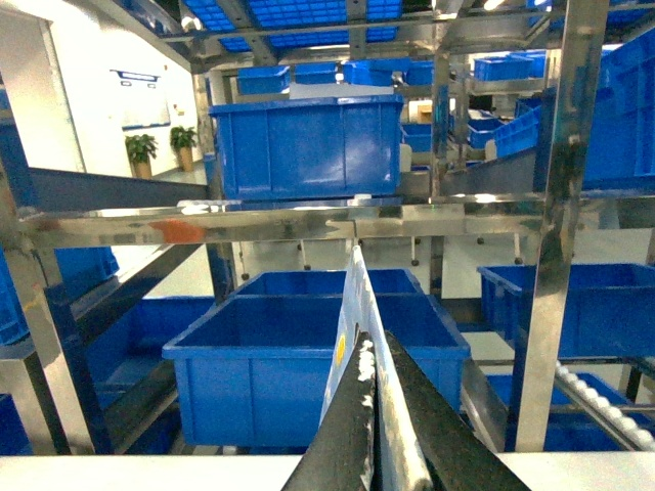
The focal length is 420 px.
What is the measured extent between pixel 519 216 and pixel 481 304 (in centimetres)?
87.0

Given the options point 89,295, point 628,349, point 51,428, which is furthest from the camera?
point 628,349

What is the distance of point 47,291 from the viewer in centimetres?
52.7

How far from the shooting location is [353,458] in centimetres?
6.3

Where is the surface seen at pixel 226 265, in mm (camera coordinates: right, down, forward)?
(-343, 38, 1281)

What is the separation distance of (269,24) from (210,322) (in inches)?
24.90

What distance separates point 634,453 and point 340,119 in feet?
2.163

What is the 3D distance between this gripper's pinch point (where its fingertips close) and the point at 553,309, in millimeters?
456

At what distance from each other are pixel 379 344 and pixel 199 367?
0.613 m

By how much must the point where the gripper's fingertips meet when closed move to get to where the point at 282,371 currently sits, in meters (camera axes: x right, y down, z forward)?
(-0.091, 0.160, 0.530)

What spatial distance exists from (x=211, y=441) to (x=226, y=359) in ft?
0.492

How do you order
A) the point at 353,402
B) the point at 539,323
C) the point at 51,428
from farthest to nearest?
the point at 51,428 > the point at 539,323 > the point at 353,402

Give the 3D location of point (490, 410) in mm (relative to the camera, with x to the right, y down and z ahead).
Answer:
(273, 281, 725)

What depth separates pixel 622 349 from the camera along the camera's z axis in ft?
3.130

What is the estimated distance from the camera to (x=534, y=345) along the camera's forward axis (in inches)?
19.68

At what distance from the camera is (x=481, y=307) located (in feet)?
4.154

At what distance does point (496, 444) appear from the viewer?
0.678m

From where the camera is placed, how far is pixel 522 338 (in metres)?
0.518

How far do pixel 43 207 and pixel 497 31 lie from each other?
38.30 inches

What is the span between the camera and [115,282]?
81.3 cm

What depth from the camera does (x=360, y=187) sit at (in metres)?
0.750

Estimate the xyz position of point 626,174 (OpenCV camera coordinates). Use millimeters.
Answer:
(353, -96, 497)

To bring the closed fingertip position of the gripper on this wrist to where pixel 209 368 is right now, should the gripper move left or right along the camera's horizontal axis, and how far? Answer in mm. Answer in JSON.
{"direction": "left", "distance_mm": 207}

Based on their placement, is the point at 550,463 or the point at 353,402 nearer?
the point at 353,402

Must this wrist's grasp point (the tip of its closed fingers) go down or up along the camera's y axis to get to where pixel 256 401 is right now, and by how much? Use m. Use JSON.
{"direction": "down", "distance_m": 0.212}

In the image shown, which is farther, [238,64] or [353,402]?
[238,64]

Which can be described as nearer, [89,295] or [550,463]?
[550,463]
